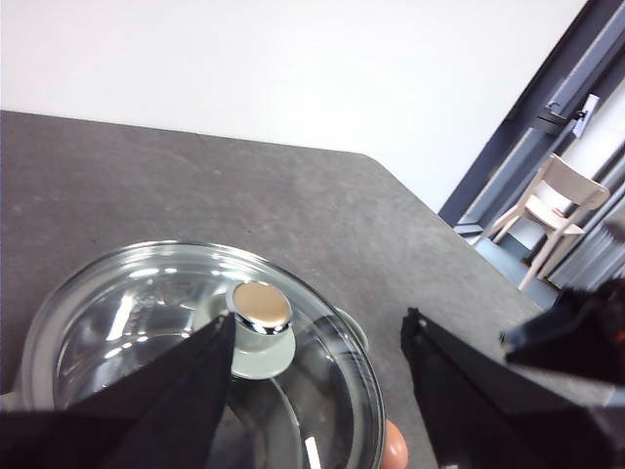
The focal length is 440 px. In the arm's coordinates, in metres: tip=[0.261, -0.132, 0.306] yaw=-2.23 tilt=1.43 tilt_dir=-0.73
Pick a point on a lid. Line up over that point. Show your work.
Lid: at (146, 322)
Spot straight below the gripper: below the image
Error right in the image ~ -0.064 m
Error up in the image ~ 0.174 m
Image right, in the arm's axes = (cos(yaw), sin(yaw)) = (cos(-2.23), sin(-2.23)) = (-0.612, -0.790)
Image up, in the arm's axes = (-sin(yaw), cos(yaw)) = (0.790, -0.612)
Move = error right * image right + error up * image up = -0.064 * (-0.612, -0.790) + 0.174 * (0.790, -0.612) = (0.177, -0.056) m
Target = tip + move = (0.261, -0.132) + (0.177, -0.056) = (0.438, -0.188) m
Length of the move = sqrt(0.177**2 + (-0.056)**2) = 0.186 m
Already lined up (within 0.02 m)? 0.186 >= 0.02, so no
